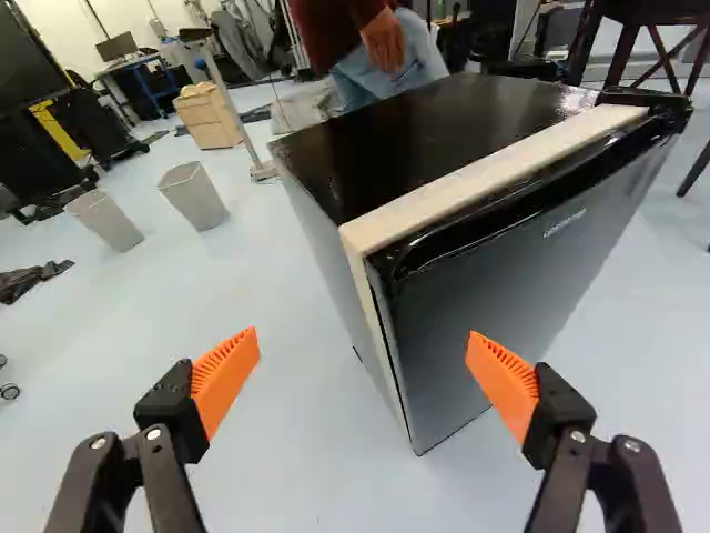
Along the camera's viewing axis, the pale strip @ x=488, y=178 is 28 cm out.
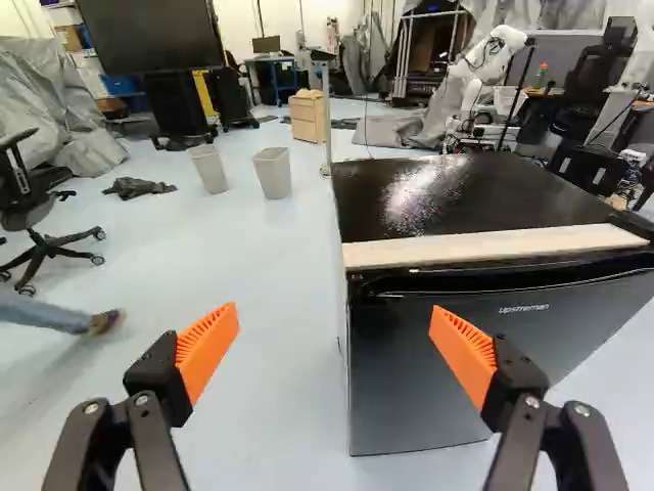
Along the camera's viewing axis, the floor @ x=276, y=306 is 127 cm out.
